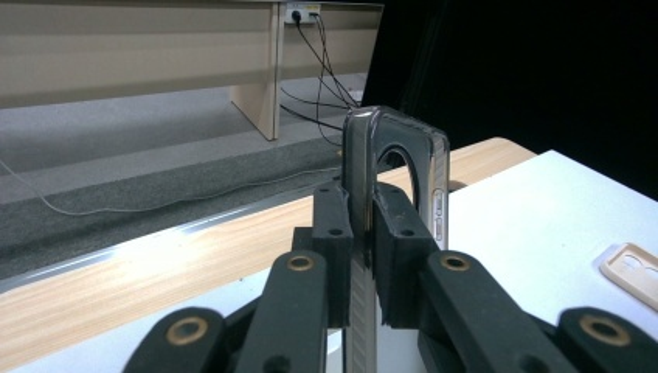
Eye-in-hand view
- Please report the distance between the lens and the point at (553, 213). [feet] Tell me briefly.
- Close to 1.5 feet.
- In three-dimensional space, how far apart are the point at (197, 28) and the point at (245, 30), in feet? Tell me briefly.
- About 0.6 feet, straight-line.
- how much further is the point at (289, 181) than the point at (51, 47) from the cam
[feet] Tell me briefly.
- Roughly 1.4 feet.
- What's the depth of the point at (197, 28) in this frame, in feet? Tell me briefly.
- Depth: 4.3 feet.
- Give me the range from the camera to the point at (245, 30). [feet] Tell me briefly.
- Maybe 4.6 feet.
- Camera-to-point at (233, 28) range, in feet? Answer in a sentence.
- The point at (233, 28) sits about 4.5 feet away.
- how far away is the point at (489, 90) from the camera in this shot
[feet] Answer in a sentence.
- The point at (489, 90) sits about 4.1 feet away.
